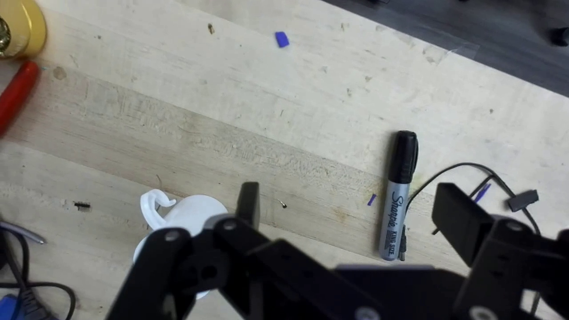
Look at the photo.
Question: How far does the marker lie from the point of view of this shot?
A. 0.327 m
B. 0.701 m
Answer: A

Question: Distance of the mug cup from the lens?
A. 0.144 m
B. 0.301 m
C. 0.069 m
Answer: B

Question: Please tell me how long the marker is.
A. 0.294 m
B. 0.618 m
C. 0.140 m
D. 0.066 m
Answer: C

